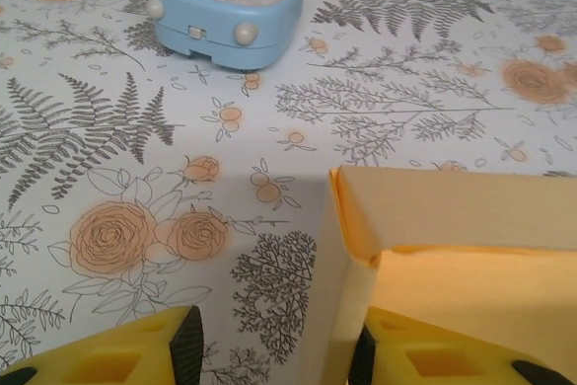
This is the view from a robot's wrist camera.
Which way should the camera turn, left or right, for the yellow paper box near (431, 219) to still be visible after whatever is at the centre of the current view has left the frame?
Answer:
right
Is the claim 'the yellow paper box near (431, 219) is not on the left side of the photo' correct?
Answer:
yes
